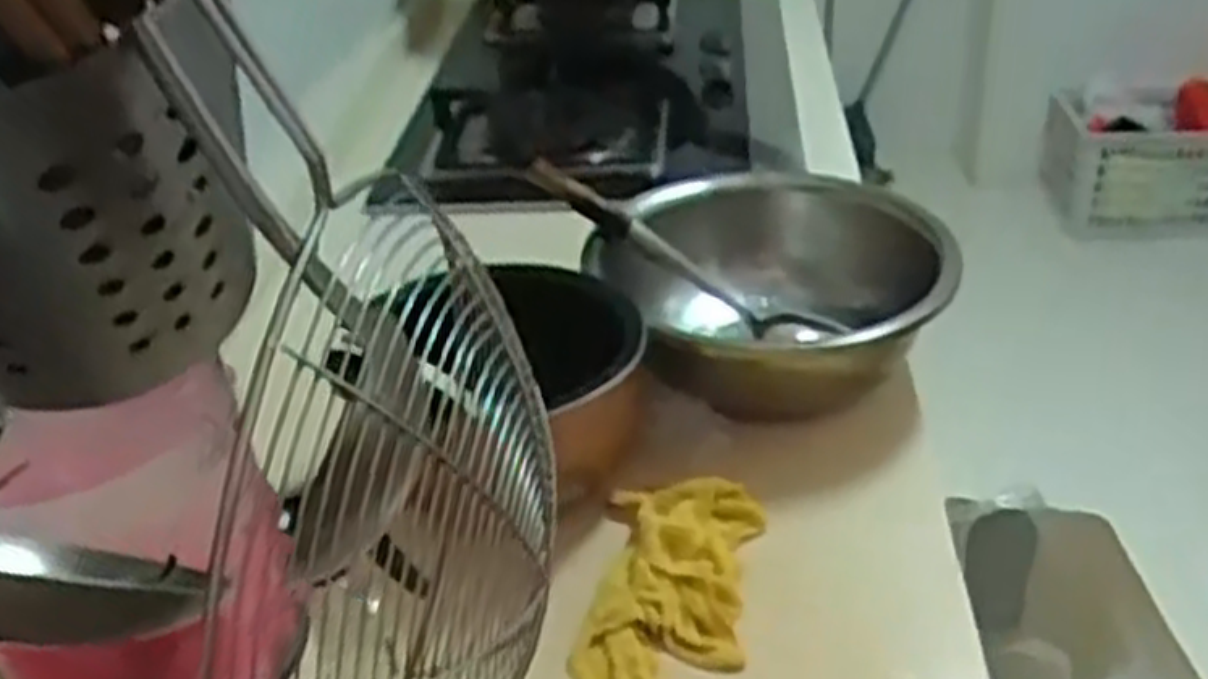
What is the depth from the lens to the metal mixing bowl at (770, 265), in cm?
96.1
